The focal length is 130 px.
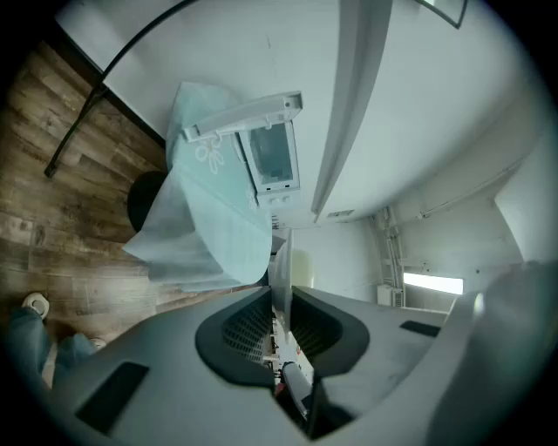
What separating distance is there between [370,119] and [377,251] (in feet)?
12.632

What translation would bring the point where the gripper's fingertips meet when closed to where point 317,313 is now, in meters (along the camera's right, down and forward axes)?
(0.014, -0.003, -0.046)

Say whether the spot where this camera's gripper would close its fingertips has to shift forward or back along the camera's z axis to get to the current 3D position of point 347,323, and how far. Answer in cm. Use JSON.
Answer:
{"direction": "back", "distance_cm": 6.2}

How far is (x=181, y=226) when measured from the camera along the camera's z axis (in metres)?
0.262

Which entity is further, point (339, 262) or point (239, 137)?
point (339, 262)

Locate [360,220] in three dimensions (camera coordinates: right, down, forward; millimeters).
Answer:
(2472, -72, 3587)

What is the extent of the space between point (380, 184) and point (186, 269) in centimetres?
219.6

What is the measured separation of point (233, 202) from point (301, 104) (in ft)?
1.212

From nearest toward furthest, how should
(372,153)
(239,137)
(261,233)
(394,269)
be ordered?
(239,137) < (261,233) < (372,153) < (394,269)

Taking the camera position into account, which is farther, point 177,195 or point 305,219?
point 305,219

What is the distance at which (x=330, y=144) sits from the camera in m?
1.040

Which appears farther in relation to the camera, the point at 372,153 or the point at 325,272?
the point at 325,272

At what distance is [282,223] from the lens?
341.4cm

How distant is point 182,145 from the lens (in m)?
0.226

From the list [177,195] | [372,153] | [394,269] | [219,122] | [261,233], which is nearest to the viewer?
[219,122]

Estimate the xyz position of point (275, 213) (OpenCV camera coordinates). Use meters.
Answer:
(-0.069, -0.204, 2.841)

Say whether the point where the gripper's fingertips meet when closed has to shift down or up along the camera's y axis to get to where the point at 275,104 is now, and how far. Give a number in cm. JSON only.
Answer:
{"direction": "up", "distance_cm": 26.7}

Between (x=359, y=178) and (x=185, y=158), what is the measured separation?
1662 millimetres

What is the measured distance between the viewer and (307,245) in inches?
138.36

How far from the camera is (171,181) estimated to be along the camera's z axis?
8.88 inches

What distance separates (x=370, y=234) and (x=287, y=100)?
168.29 inches

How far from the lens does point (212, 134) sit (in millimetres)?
240

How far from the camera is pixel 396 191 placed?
177.7 centimetres

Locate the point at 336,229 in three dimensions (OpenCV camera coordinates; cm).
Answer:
(168.4, 18.2, 358.9)

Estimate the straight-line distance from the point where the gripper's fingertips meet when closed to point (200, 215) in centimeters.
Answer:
26.8

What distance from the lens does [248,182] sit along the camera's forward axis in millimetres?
651

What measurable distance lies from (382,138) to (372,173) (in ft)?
1.901
